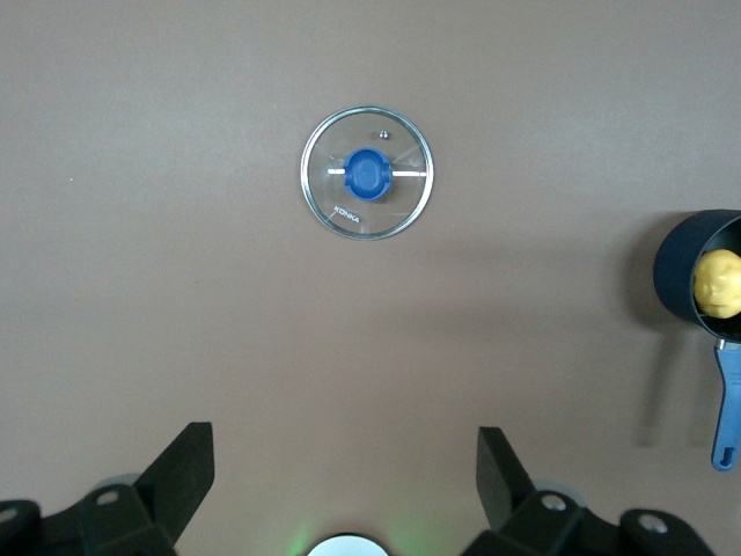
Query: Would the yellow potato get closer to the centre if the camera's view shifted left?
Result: no
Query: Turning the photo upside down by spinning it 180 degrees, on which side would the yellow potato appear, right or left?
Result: left
